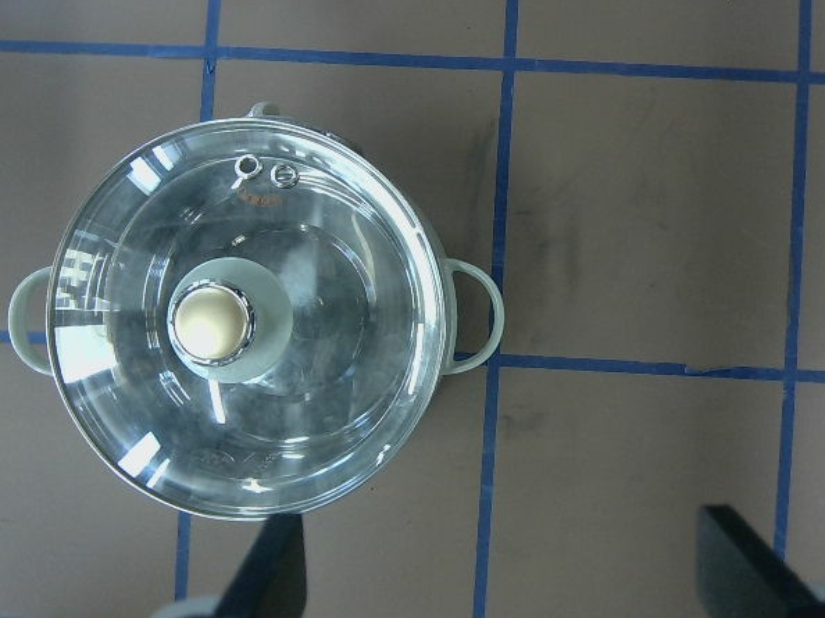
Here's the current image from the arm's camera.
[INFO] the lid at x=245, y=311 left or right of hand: Left.
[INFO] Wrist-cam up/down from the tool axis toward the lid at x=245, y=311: Up.
